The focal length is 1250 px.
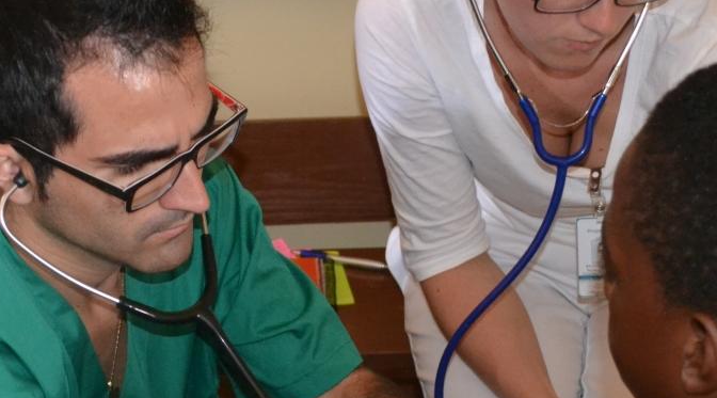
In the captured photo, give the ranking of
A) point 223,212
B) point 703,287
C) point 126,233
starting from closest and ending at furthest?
point 703,287 → point 126,233 → point 223,212

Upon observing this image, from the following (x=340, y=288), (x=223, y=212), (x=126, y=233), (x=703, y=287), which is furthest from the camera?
(x=340, y=288)

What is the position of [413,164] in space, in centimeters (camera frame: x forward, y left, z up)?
(183, -8, 5)

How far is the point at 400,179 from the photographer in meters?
1.86

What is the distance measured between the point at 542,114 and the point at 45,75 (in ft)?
2.58

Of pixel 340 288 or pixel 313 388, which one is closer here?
pixel 313 388

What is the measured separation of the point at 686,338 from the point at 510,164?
32.6 inches

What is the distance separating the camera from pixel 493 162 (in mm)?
1841

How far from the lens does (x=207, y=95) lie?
1.35 m

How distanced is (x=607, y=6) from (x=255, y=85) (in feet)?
3.61

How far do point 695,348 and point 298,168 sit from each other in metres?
1.51

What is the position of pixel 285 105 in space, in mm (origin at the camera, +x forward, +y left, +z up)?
(2529, 147, 189)

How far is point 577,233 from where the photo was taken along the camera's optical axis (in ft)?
6.02

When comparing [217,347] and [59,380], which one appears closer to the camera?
[59,380]

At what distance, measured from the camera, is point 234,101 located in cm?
140

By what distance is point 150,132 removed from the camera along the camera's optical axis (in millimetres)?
1286

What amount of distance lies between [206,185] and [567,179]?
55 cm

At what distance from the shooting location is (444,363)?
180cm

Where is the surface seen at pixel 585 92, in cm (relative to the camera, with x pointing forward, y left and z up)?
(179, -32, 15)

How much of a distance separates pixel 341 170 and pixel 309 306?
89cm

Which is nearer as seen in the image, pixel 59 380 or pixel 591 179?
pixel 59 380

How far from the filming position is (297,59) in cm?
250

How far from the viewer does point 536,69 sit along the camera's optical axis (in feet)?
5.82
